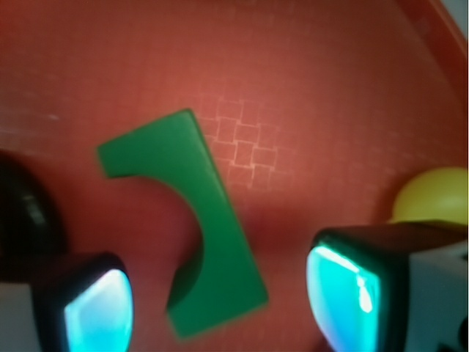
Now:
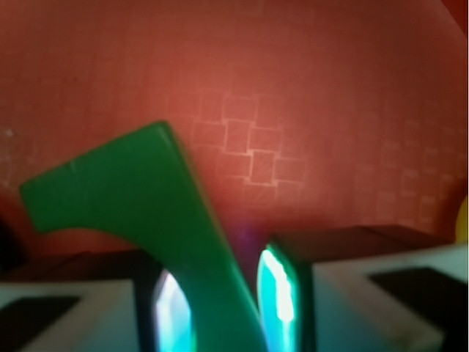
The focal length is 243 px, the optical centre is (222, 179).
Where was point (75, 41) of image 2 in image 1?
[108, 51]
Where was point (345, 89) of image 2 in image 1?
[310, 99]
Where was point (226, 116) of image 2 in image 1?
[219, 115]
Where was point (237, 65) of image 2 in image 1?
[230, 77]
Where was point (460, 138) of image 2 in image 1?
[404, 141]
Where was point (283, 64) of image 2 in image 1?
[264, 78]
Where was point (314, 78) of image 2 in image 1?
[287, 90]
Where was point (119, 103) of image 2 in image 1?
[141, 100]
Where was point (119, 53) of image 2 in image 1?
[142, 62]
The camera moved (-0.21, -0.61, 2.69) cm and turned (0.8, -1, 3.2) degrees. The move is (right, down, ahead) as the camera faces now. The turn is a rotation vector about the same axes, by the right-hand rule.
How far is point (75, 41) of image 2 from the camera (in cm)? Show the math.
Same point in image 1: (108, 51)
Lens distortion: too large to triangulate
Depth by eye ≈ 7.0 cm
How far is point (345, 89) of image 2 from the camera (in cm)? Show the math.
Same point in image 1: (310, 99)
Lens distortion: small
Corrected for the turn = (310, 99) rotated by (-0.8, 1, -3.2) degrees = (310, 97)
Parallax in x = 310 - 345 = -35 px
Pixels from centre = 310 - 222 = 88 px
Depth = (focal length · move right - pixels from centre · move ahead) / parallax = (243 · (-0.21) - 88 · 2.69) / (-35) = (-51.03 - 236.72) / (-35) = -287.75 / (-35) = 8.2 cm
